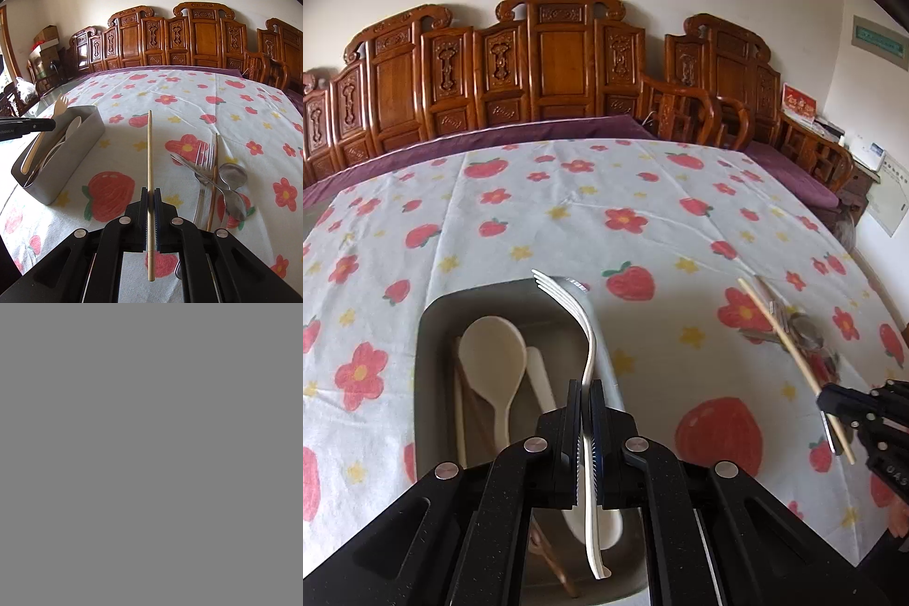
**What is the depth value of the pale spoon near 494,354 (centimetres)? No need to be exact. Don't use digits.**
nineteen centimetres

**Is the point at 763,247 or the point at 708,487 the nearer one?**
the point at 708,487

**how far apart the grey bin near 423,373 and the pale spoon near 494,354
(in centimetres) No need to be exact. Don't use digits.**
five centimetres

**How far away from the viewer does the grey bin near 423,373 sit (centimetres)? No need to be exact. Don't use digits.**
fifteen centimetres

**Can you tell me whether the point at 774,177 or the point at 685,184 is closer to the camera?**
the point at 685,184

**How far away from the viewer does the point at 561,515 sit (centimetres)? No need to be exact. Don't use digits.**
fifteen centimetres

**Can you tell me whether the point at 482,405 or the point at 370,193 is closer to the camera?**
the point at 482,405

